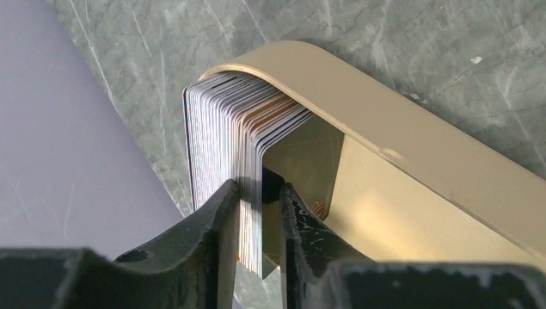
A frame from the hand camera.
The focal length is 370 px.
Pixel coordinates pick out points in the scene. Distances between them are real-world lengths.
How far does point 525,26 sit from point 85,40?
11.5 in

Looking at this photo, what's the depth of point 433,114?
5.7 in

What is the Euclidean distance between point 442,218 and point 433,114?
1.9 in

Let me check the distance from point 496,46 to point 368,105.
1.8 in

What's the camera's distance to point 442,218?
6.4 in

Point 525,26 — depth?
4.5 in

